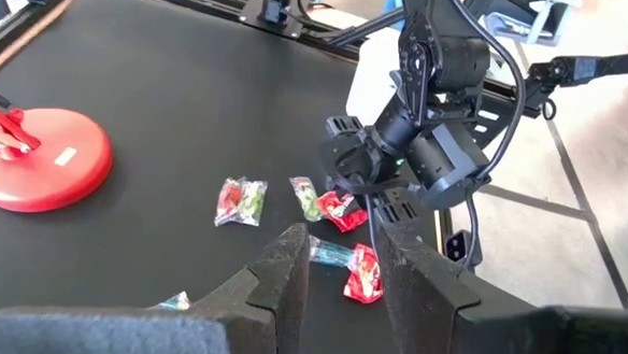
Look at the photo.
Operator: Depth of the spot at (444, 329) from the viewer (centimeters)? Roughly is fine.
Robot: 6 cm
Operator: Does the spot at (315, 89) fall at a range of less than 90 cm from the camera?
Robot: yes
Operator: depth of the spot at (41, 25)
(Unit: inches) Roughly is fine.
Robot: 23 in
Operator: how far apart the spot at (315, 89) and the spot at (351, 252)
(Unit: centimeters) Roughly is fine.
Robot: 33 cm
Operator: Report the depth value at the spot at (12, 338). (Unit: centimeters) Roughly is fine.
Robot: 3 cm
